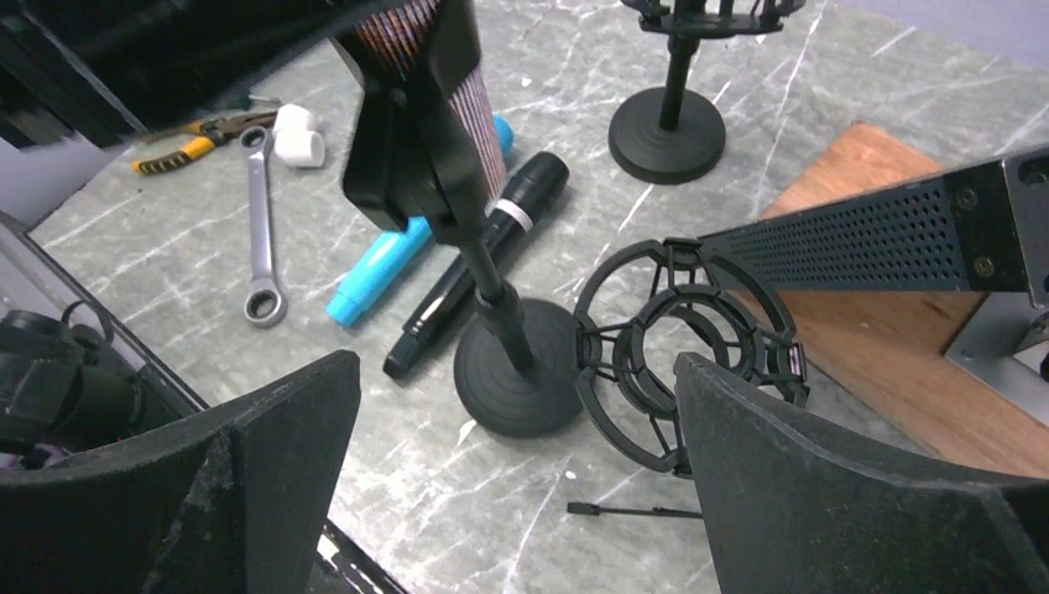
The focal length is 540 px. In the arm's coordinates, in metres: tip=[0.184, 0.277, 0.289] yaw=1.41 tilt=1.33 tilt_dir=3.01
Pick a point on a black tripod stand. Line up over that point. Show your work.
Black tripod stand: pixel (668, 126)
Spot straight below the gripper: (572, 483)
Error right in the image ≈ 0.099 m
Error up in the image ≈ 0.310 m
Image right, in the arm's axes = (cos(yaw), sin(yaw)) = (cos(1.41), sin(1.41)) = (0.160, 0.987)
Image up, in the arm's axes = (-sin(yaw), cos(yaw)) = (-0.987, 0.160)
Move = error right × image right + error up × image up = 0.099 × (0.160, 0.987) + 0.310 × (-0.987, 0.160) = (-0.290, 0.147) m
Target = tip + move = (0.184, 0.277) + (-0.290, 0.147) = (-0.106, 0.424) m
Distance to move = √((-0.290)² + 0.147²) = 0.325 m
Lined up before moving (within 0.02 m)? 0.325 ≥ 0.02, so no
